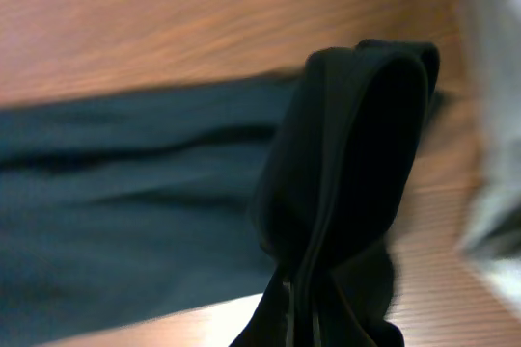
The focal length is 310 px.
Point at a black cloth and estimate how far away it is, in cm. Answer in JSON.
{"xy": [129, 168], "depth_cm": 23.7}
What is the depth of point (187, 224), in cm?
23.6
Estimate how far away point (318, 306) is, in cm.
7.0
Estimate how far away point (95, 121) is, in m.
0.236
